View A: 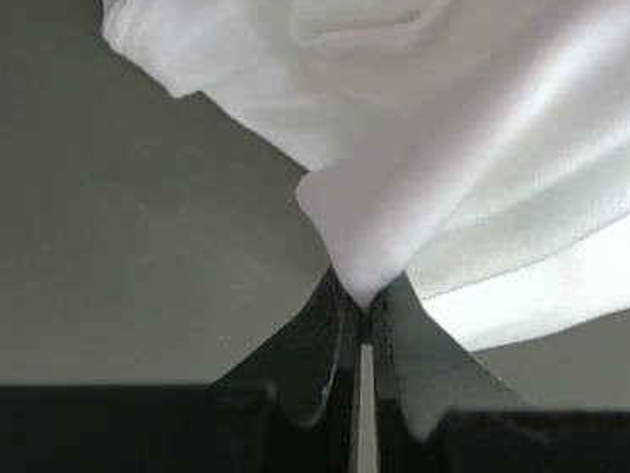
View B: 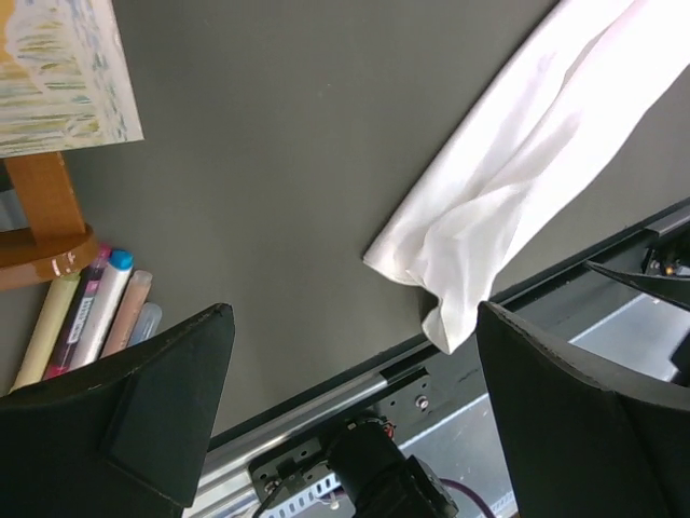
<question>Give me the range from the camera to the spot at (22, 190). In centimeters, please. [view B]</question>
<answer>18.9 centimeters</answer>
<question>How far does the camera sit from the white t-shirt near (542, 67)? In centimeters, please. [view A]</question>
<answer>11.2 centimeters</answer>
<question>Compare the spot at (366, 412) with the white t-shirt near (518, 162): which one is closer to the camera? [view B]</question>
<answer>the white t-shirt near (518, 162)</answer>
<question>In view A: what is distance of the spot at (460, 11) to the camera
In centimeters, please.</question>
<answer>18.3 centimeters</answer>
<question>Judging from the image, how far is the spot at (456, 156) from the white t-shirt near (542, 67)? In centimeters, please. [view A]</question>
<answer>2.2 centimeters</answer>
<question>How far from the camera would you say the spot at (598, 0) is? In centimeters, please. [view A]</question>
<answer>11.1 centimeters</answer>
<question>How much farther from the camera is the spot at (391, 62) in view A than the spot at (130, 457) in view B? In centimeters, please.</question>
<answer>10.7 centimeters</answer>
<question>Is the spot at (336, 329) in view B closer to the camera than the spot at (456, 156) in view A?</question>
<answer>no</answer>
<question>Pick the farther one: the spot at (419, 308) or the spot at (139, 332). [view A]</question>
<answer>the spot at (139, 332)</answer>
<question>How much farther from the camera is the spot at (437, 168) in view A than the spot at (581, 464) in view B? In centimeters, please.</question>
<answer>3.4 centimeters</answer>
